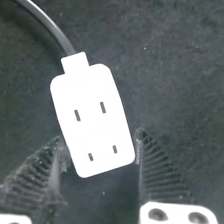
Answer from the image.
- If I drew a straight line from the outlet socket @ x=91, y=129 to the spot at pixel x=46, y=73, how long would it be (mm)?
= 39
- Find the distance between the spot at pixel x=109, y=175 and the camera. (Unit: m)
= 0.136
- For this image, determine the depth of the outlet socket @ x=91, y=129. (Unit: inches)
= 4.4
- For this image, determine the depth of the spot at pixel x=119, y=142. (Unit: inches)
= 4.4
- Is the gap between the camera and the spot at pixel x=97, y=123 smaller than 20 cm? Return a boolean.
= True
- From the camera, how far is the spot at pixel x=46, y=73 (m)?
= 0.121
